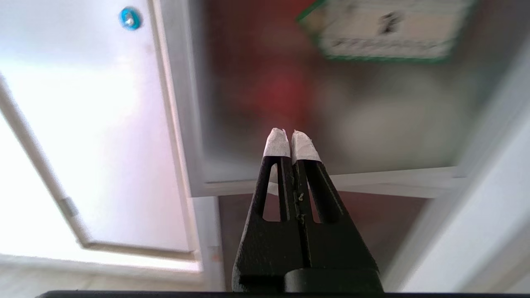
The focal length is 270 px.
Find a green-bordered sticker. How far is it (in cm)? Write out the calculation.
Location: (359, 29)
Endpoints: (305, 30), (461, 30)
Apparent size = 461 - 305 = 156 px
Actual size ≈ 23.2 cm
Distance from the camera = focal length · actual size / apparent size = 270 · 23.2 / 156 = 40.2 cm
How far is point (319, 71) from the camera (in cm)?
40.7
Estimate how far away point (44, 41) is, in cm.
72.1
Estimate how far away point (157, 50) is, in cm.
71.6
